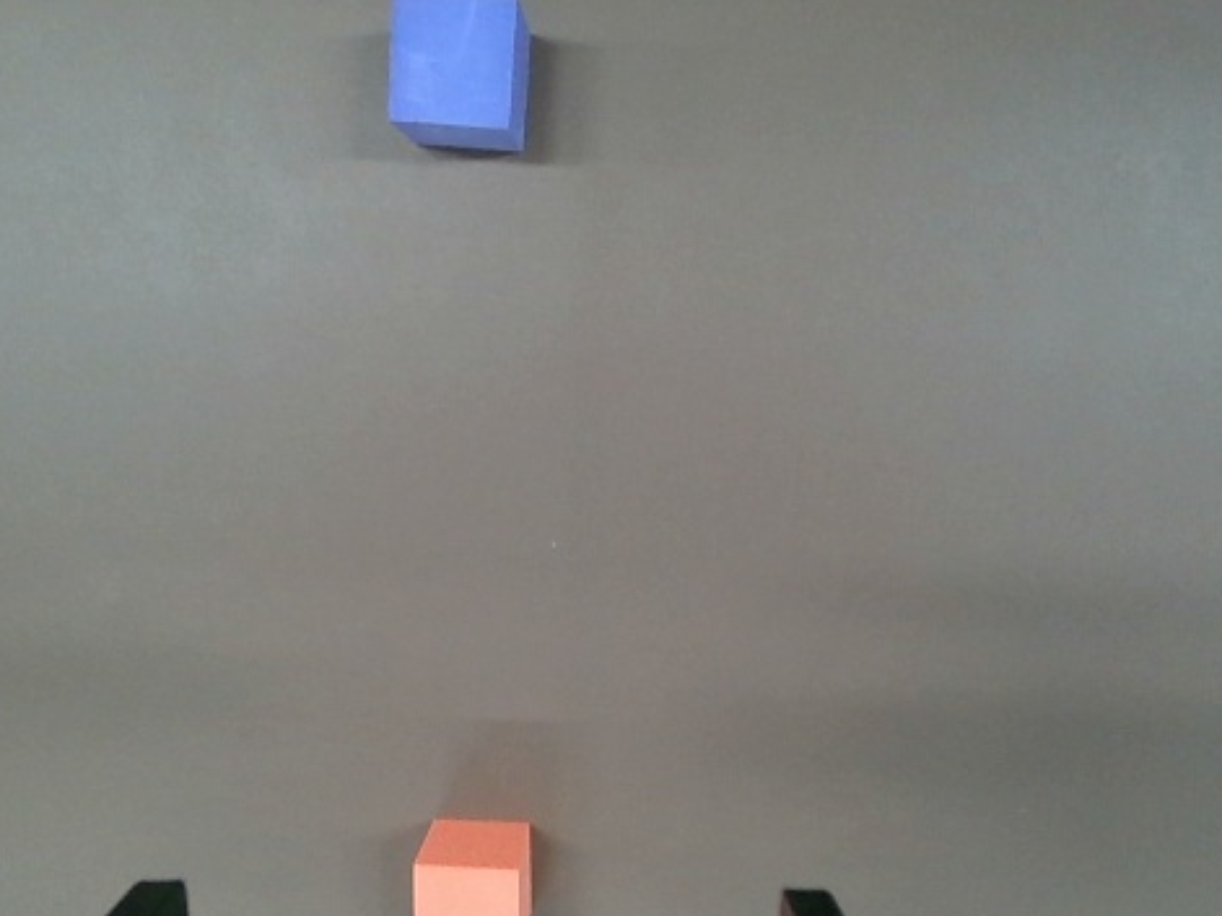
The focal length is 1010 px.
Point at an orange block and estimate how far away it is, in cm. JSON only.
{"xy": [468, 862], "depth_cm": 57.4}
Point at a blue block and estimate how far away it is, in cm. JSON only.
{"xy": [457, 42], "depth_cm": 47.4}
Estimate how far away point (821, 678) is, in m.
0.588
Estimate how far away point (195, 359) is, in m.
0.576
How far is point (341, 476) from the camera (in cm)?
58.4
